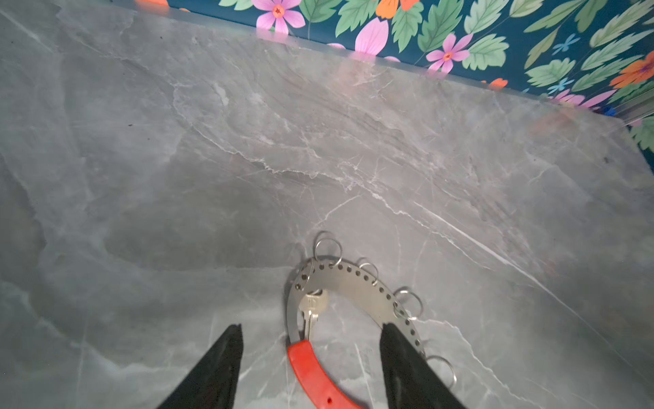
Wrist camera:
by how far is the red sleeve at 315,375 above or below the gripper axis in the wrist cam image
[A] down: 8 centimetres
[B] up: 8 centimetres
[A]
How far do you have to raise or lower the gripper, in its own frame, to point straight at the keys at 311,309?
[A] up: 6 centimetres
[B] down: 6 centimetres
[B]
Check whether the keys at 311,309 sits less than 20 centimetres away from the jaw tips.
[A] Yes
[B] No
[A]
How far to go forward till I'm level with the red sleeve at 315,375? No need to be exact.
3 centimetres
